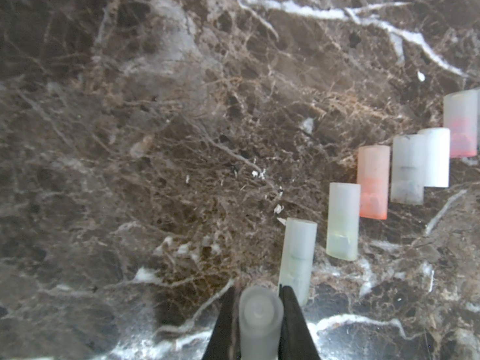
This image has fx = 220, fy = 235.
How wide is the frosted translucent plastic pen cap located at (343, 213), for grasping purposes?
I'd put it at 1.5 cm.
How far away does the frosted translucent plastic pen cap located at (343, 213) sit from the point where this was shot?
It's 11.1 cm away.
